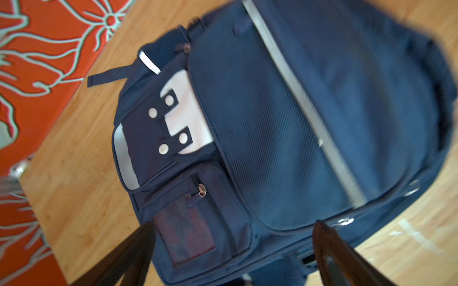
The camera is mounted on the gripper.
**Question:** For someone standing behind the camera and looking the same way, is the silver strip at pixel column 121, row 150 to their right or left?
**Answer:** left

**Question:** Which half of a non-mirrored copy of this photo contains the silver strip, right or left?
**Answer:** left

